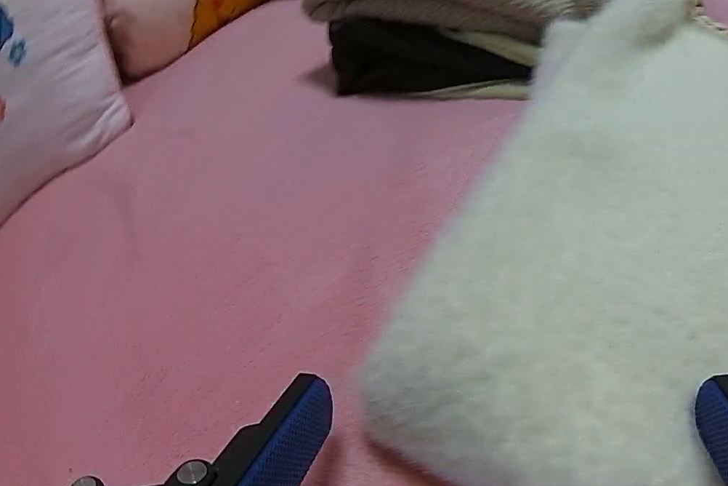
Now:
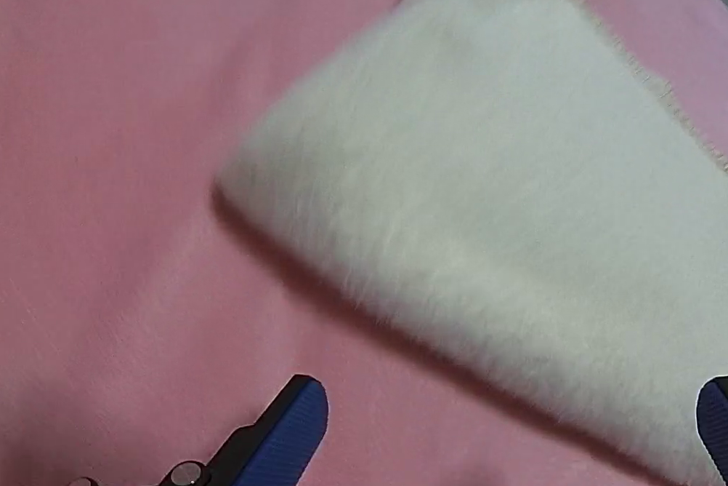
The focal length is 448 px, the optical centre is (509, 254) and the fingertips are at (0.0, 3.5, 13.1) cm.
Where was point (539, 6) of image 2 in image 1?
[672, 55]
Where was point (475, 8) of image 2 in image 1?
[598, 100]
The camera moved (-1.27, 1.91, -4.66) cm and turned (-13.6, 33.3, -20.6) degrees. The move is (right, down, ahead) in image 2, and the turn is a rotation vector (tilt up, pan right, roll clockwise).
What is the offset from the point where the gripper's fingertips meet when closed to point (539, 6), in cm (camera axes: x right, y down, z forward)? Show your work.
Match in image 1: (672, 55)
Lens distortion: too large to triangulate
Depth ≈ 24.6 cm
Right of the camera ≈ 1.9 cm
Down from the camera ≈ -15.3 cm
Offset = (right, down, depth) - fingertips = (1.9, -15.3, 24.6) - (0.0, 3.5, 13.1) = (1.9, -18.8, 11.5) cm
Between the fingers? no
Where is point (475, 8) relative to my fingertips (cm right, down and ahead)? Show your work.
Match in image 1: (598, 100)
Lens distortion: too large to triangulate
Depth ≈ 20.8 cm
Right of the camera ≈ -1.8 cm
Down from the camera ≈ -12.8 cm
Offset = (right, down, depth) - fingertips = (-1.8, -12.8, 20.8) - (0.0, 3.5, 13.1) = (-1.8, -16.3, 7.7) cm
Between the fingers? no
